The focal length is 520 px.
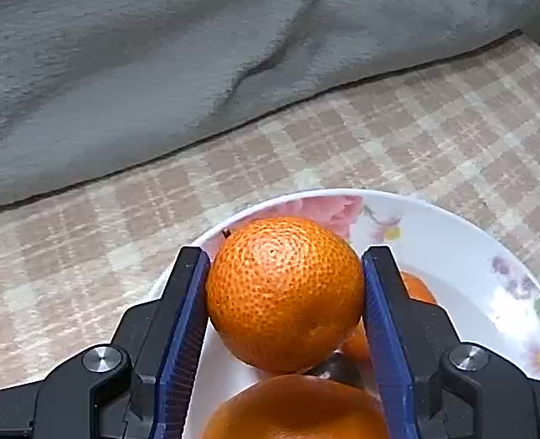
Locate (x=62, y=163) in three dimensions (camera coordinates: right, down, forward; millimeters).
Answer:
(-91, -22, 213)

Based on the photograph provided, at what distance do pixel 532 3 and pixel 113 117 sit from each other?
1.034ft

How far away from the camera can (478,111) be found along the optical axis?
308 mm

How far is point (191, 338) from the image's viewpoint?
0.099 metres

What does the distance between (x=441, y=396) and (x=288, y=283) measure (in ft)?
0.130

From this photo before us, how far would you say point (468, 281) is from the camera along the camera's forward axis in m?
0.209

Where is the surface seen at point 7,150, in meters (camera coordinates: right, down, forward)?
(-0.111, -0.025, 0.197)

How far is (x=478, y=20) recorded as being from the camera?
1.023 feet

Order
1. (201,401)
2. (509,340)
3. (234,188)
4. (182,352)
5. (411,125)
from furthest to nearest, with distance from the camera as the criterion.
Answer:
(411,125) > (234,188) > (509,340) > (201,401) > (182,352)

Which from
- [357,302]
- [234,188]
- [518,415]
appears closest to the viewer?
[518,415]

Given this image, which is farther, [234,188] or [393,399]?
[234,188]

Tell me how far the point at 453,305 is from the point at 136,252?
0.136 m

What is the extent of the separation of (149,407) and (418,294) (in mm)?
130

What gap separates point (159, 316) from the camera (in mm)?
97

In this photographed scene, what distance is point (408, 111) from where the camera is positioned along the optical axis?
29.5cm

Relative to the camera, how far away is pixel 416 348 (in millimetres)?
87

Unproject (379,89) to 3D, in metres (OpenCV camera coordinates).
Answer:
(0.067, -0.078, 0.301)

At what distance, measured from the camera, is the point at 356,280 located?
11.2cm

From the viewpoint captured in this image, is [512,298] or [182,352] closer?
[182,352]

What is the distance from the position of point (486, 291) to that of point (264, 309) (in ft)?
0.454

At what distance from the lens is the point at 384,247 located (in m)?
0.119

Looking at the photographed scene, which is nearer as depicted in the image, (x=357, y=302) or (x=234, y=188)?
(x=357, y=302)

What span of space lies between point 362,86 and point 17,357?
0.237m
